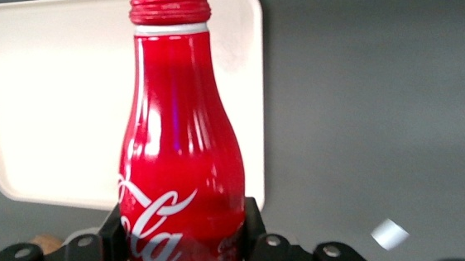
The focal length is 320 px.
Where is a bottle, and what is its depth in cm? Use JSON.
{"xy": [180, 164], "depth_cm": 10.6}
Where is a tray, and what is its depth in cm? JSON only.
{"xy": [54, 59], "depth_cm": 39.6}
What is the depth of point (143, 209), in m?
0.11
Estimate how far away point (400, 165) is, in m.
0.32
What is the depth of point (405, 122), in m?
0.32
